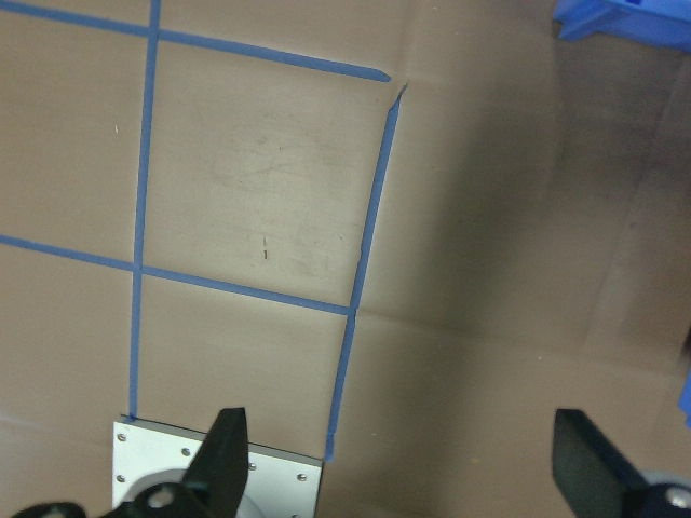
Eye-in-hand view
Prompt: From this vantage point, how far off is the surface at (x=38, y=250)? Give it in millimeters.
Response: 557 mm

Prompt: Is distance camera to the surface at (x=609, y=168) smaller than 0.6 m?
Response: yes

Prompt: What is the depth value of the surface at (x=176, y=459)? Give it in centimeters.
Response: 60.5 cm

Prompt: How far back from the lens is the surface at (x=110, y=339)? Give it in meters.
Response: 0.577 m

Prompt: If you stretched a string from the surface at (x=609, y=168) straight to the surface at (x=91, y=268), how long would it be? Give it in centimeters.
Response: 54.4 cm

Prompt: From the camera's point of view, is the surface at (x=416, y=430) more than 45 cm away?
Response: yes

